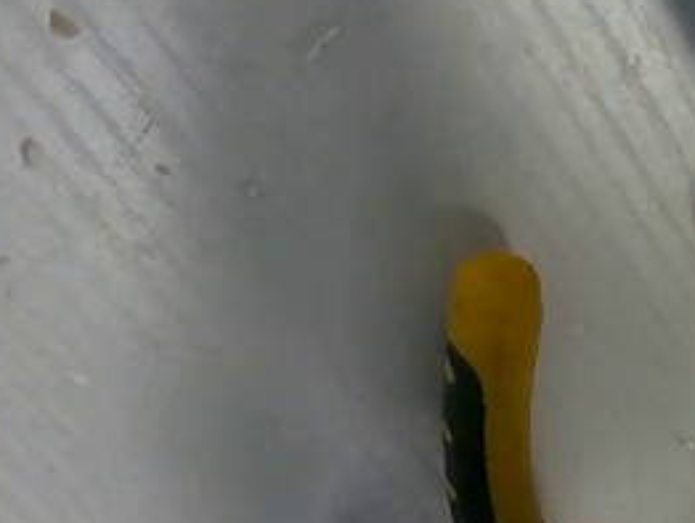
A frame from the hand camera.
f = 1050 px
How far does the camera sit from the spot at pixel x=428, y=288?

13.8cm

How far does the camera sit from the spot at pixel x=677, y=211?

13.4cm

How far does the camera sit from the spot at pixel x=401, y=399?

14.5cm

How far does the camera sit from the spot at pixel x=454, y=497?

13.9cm

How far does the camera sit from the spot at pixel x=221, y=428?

14.6cm

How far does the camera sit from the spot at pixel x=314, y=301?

13.9cm

